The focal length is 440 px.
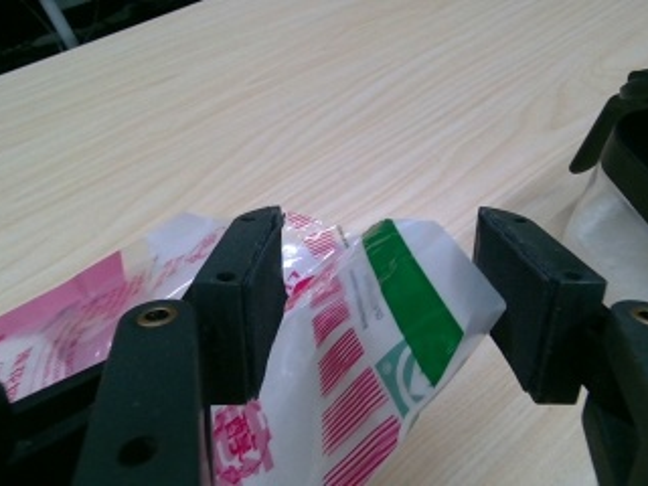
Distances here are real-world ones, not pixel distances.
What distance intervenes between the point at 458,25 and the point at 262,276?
0.369 metres

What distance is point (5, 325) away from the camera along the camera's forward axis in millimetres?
214

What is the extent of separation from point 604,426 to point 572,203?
0.205 meters

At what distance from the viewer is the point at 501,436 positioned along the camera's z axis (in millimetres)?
171

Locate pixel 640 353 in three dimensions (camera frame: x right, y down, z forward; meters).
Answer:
(0.045, 0.016, 0.059)

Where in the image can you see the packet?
[367, 325]

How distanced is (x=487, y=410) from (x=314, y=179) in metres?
0.161

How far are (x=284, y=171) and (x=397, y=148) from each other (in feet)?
0.243

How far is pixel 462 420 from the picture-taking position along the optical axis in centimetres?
17.6

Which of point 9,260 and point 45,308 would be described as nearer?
point 45,308

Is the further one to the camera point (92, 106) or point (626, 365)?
point (92, 106)

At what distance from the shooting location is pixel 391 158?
0.276 metres

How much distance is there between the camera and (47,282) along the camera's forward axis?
0.802ft

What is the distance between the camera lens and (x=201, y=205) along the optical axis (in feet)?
0.881

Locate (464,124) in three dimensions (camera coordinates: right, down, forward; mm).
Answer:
(95, -80, 290)

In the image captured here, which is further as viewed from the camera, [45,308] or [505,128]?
[505,128]

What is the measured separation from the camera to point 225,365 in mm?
79

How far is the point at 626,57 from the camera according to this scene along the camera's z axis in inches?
12.56
